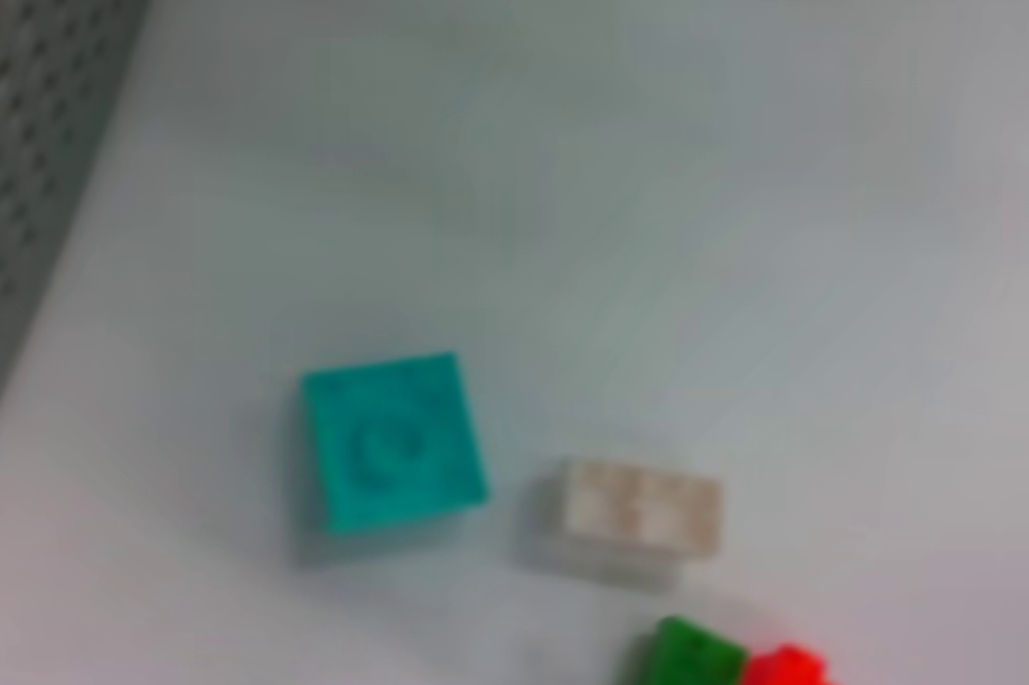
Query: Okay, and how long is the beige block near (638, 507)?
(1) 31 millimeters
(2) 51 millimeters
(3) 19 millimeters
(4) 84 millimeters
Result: 1
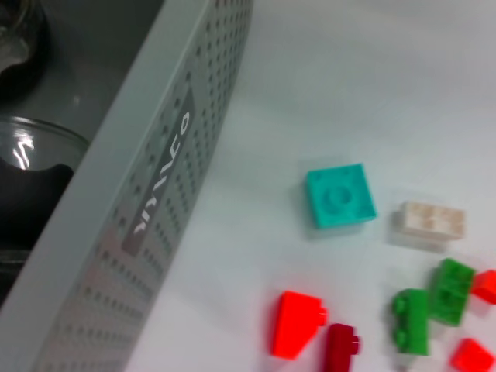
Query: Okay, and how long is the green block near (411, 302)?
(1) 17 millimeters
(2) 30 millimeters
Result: 2
